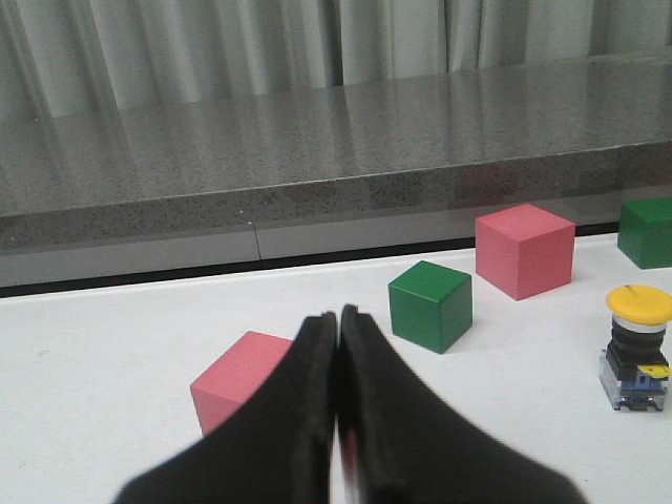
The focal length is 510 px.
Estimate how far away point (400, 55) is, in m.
1.065
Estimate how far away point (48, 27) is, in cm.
103.9
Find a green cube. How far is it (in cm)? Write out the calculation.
Location: (431, 294)
Edge pixels: (430, 263), (430, 349)
Apparent size = 349 - 263 = 86 px
Real size ≈ 7.0 cm
Depth = focal length · real size / apparent size = 510 · 7.0 / 86 = 41.5 cm
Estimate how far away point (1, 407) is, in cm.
40.7
